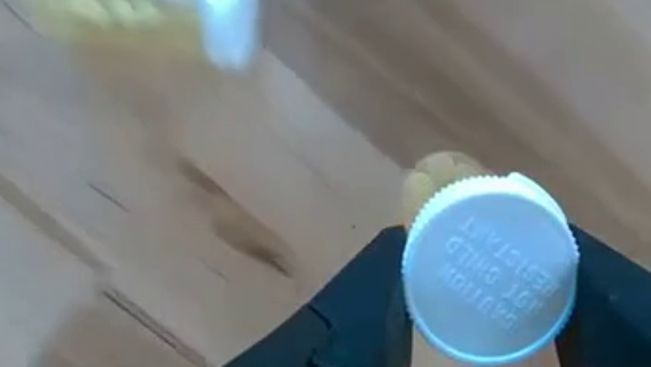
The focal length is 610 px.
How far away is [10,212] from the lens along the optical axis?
21.6 centimetres

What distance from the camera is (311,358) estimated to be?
0.208 ft

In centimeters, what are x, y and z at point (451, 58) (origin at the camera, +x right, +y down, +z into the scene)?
(4.2, -4.1, 19.5)

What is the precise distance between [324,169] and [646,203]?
10.9cm

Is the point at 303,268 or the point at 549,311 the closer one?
the point at 549,311

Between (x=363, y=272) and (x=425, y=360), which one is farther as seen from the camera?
(x=425, y=360)

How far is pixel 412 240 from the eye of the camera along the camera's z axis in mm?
85

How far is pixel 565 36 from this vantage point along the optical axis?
0.621 ft

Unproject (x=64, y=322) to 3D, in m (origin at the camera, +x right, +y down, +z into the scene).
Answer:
(-0.083, 0.045, 0.217)

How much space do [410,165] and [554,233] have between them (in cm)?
11.7

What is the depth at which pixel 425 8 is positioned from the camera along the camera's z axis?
7.66 inches

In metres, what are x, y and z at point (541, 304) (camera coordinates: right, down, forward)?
(0.031, 0.017, 0.084)

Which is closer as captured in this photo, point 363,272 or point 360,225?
point 363,272

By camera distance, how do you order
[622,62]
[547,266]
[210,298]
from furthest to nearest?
[210,298]
[622,62]
[547,266]

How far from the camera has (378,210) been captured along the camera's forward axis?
0.661 feet

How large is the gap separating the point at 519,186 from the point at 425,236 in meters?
0.015

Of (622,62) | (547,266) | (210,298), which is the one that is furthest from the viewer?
(210,298)

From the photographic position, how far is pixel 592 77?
18.9 cm

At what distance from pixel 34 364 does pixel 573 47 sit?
0.206m

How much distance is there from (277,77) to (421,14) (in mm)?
52

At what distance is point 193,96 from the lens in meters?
0.206

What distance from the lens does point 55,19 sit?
210 millimetres
